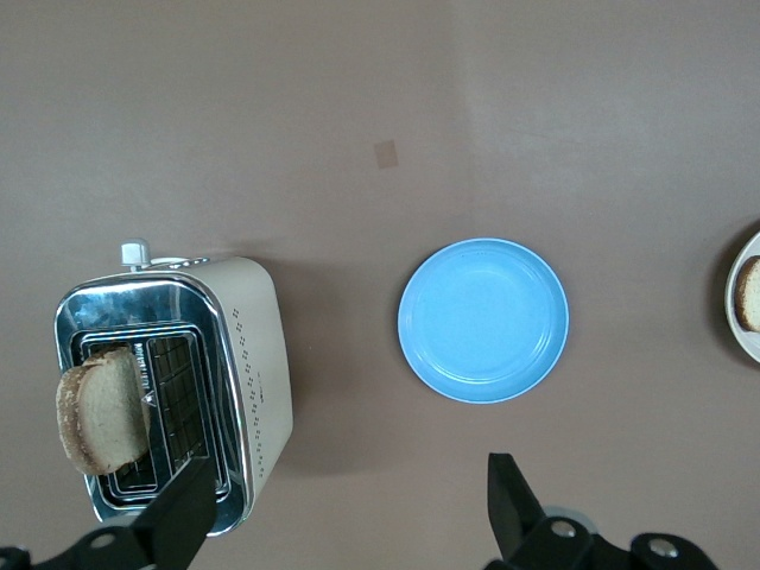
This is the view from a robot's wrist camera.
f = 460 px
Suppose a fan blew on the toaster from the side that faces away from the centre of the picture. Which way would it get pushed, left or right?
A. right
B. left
A.
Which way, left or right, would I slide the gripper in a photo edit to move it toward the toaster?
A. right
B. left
B.
